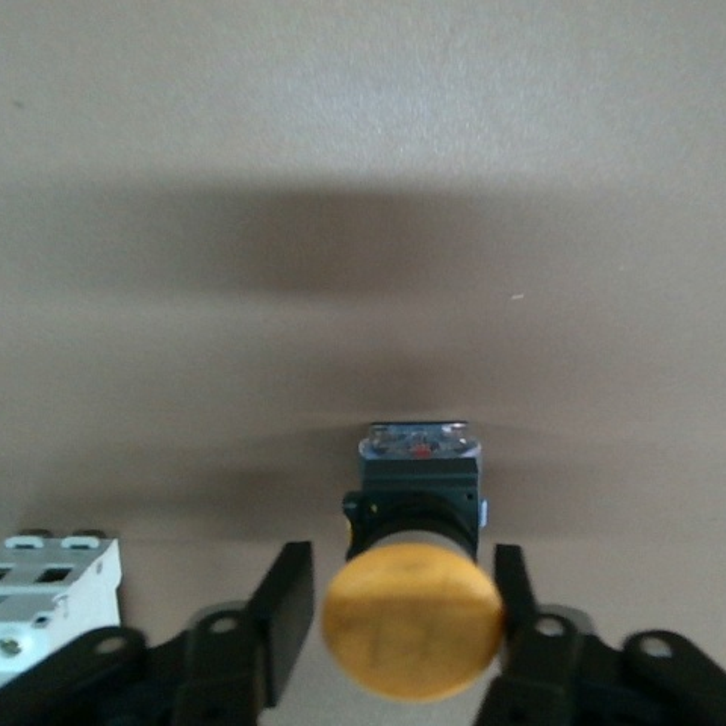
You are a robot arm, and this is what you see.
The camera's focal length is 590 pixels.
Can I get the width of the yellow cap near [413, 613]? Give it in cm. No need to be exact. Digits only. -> 4
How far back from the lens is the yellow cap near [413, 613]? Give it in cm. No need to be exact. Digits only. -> 12
